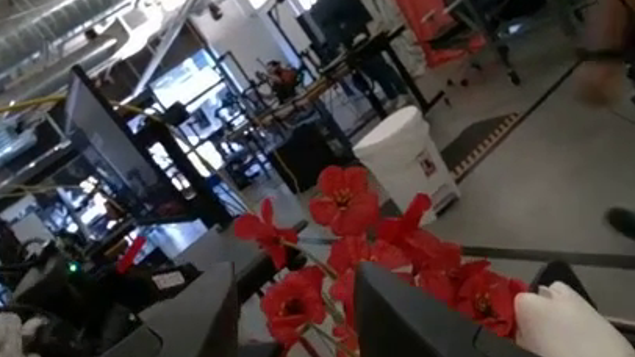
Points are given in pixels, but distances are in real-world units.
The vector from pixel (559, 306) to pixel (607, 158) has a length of 2.70 m.
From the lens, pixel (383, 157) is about 2.90 m away.
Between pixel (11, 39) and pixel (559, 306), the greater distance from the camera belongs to pixel (11, 39).
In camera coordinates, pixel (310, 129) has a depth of 5.03 m.
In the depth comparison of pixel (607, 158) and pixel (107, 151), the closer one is pixel (107, 151).
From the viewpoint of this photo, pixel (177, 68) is 5.32 m away.
